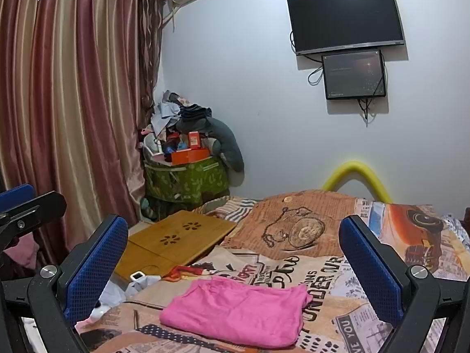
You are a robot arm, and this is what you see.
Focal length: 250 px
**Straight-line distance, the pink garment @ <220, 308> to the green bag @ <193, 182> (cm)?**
133.0

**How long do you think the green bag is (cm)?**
67.1

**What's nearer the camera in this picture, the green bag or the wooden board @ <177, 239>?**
wooden board

